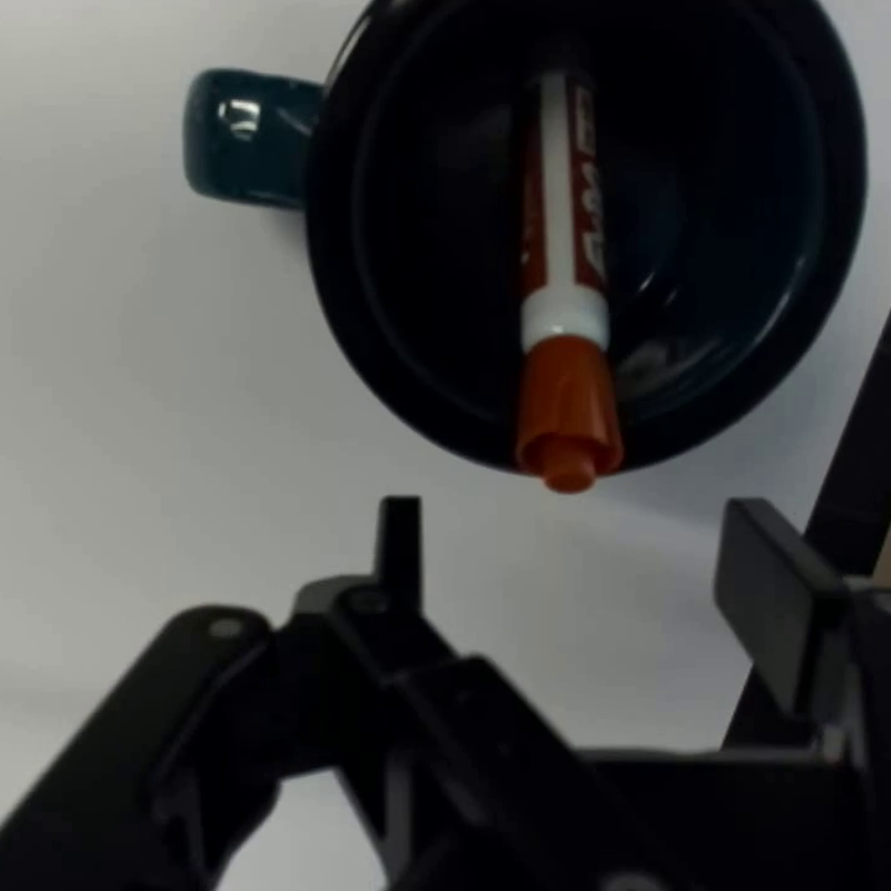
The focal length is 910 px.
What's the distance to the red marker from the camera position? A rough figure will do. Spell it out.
One hundred fifty-nine millimetres

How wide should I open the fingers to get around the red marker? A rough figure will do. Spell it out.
Sixteen millimetres

